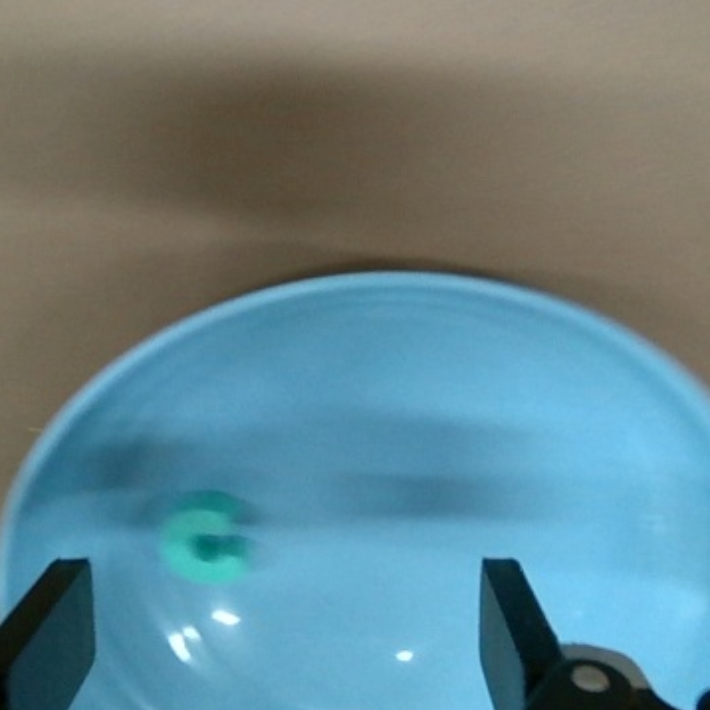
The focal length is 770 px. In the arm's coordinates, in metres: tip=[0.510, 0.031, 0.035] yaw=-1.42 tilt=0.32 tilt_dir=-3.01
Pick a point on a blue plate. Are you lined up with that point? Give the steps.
Blue plate: at (286, 478)
Going straight down, the gripper lands at: (296, 465)
Error right in the image ≈ -0.003 m
Error up in the image ≈ -0.005 m
Image right, in the arm's axes = (cos(yaw), sin(yaw)) = (cos(-1.42), sin(-1.42)) = (0.150, -0.989)
Image up, in the arm's axes = (-sin(yaw), cos(yaw)) = (0.989, 0.150)
Move = error right * image right + error up * image up = -0.003 * (0.150, -0.989) + (-0.005) * (0.989, 0.150) = (-0.005, 0.002) m
Target = tip + move = (0.510, 0.031) + (-0.005, 0.002) = (0.505, 0.033) m
Length of the move = sqrt((-0.005)^2 + 0.002^2) = 0.005 m
Lined up (within 0.02 m)? 0.005 < 0.02, so yes
